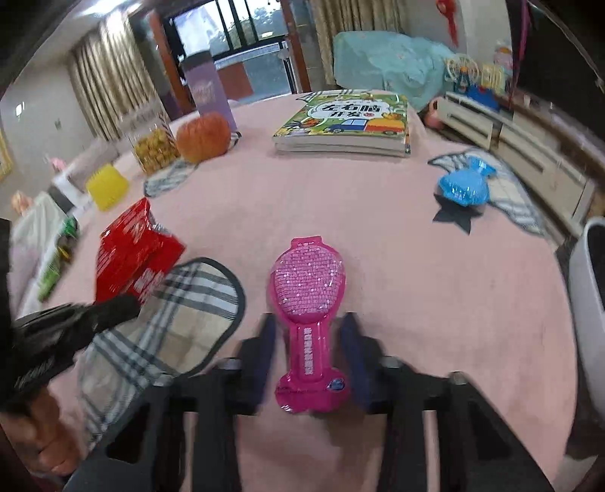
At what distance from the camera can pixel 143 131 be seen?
314 millimetres

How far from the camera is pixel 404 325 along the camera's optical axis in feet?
0.349

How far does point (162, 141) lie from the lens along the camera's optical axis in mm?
344

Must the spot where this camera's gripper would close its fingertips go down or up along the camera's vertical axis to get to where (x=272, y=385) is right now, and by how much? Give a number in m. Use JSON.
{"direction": "down", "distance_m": 0.023}

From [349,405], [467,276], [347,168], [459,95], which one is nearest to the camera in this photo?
[349,405]

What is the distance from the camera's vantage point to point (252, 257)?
0.156 metres

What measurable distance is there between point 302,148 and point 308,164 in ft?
0.135

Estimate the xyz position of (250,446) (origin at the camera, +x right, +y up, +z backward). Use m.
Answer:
(-0.026, -0.086, -0.080)

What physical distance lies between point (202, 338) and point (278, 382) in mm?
55

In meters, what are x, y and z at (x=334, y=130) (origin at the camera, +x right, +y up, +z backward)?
(0.030, 0.144, -0.227)

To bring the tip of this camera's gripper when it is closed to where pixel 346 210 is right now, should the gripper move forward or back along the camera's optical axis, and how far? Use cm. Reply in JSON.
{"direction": "forward", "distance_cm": 3.9}

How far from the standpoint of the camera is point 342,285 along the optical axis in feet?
0.375

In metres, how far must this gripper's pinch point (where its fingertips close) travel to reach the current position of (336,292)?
0.031

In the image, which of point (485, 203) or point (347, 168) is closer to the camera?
point (485, 203)

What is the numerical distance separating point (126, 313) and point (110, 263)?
33 millimetres

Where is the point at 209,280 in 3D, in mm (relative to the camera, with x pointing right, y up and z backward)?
(-67, -14, -149)

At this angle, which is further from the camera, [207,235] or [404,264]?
[207,235]

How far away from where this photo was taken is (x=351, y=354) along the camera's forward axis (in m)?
0.087

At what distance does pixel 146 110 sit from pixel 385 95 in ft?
1.415

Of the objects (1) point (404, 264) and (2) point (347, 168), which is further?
(2) point (347, 168)

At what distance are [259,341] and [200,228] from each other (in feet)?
0.459

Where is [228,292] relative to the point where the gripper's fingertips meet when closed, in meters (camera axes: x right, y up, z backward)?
(-0.051, 0.016, -0.011)

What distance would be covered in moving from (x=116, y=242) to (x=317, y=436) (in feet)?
0.507

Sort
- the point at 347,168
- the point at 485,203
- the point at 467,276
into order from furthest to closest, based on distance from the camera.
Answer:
the point at 347,168, the point at 485,203, the point at 467,276

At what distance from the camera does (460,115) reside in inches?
38.51

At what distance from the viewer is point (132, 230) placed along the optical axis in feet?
0.372

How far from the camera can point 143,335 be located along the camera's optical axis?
130 mm
